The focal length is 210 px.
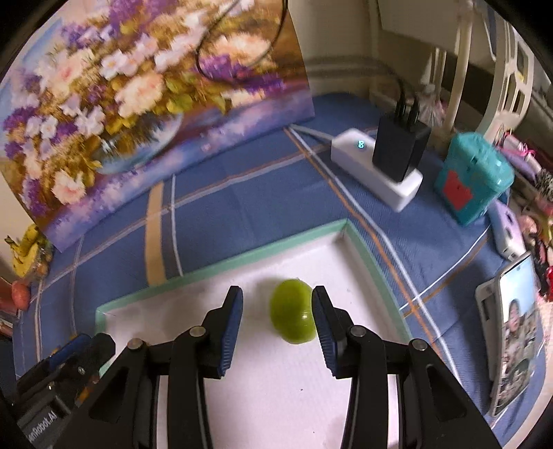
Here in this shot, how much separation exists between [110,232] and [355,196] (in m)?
0.360

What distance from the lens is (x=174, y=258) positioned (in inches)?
8.32

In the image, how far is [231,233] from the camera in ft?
0.723

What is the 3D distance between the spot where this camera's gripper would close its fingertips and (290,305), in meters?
0.016

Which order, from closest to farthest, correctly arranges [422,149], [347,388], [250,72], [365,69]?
[347,388] → [422,149] → [250,72] → [365,69]

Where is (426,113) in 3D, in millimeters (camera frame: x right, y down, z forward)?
(287, -235, 274)

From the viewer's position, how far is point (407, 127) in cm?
13.6

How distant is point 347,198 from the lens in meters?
0.222

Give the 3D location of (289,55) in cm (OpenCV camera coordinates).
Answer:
(2.1, -26.3, 22.3)

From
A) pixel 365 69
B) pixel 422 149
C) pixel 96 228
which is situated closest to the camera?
pixel 422 149

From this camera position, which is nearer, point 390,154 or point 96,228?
point 390,154

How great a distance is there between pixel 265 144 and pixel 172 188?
15.1 centimetres

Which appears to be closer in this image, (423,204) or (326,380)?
(326,380)

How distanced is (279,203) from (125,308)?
211mm

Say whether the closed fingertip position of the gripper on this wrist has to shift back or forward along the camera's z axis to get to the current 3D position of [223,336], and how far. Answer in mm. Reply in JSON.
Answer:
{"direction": "back", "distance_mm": 56}

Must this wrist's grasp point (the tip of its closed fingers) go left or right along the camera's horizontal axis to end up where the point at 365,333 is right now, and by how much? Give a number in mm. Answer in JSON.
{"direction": "right", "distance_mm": 34}

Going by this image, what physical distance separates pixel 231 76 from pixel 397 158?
236 mm

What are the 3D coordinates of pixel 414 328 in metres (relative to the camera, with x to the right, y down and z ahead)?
(0.122, 0.080, 0.143)

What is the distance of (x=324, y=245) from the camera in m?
0.193

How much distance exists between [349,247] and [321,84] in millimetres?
361

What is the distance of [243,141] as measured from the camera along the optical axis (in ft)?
0.986

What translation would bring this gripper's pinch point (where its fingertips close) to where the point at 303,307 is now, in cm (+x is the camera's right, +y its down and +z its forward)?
(1.8, 1.1, 0.8)

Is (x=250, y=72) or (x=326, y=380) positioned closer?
(x=326, y=380)

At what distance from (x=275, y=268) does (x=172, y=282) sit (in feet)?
0.317

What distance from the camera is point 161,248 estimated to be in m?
0.221

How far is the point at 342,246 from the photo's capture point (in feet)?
0.622

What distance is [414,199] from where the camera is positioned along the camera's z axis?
0.205 m
